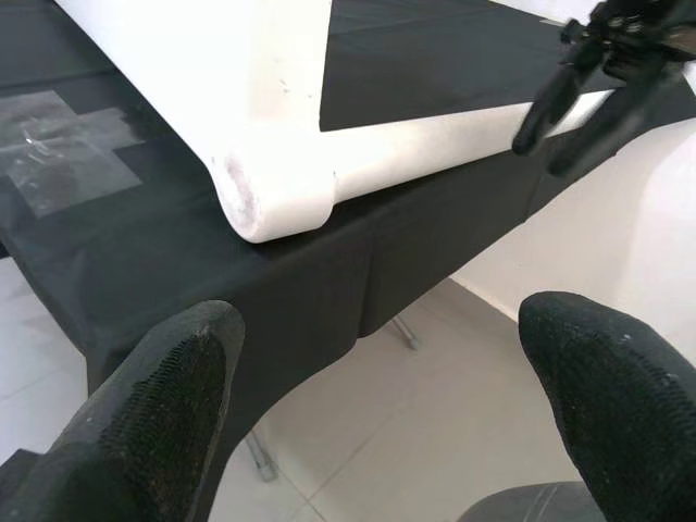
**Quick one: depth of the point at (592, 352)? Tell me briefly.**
Somewhere near 3.1 in.

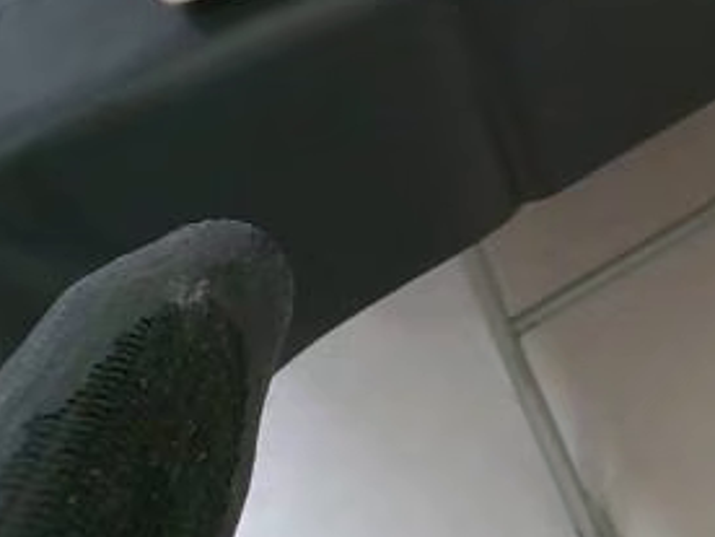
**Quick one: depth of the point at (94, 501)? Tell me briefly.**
Somewhere near 2.8 in.

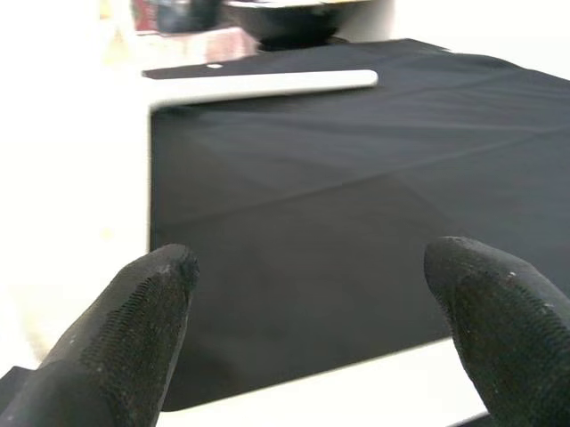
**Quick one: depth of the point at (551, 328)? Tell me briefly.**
Somewhere near 2.4 in.

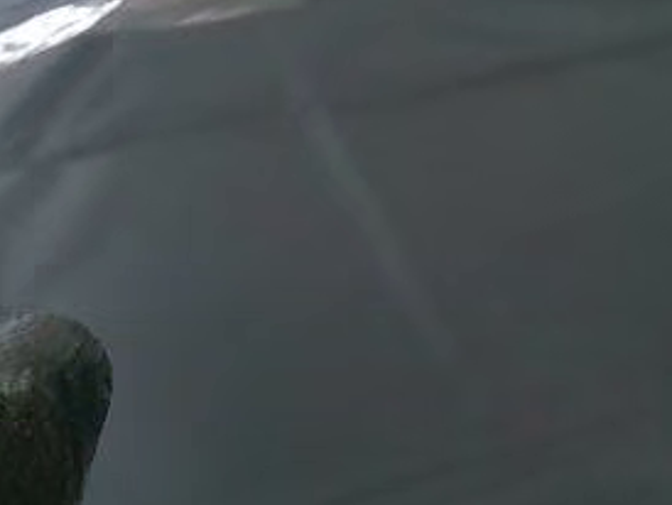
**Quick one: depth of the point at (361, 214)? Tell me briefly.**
Somewhere near 13.4 in.

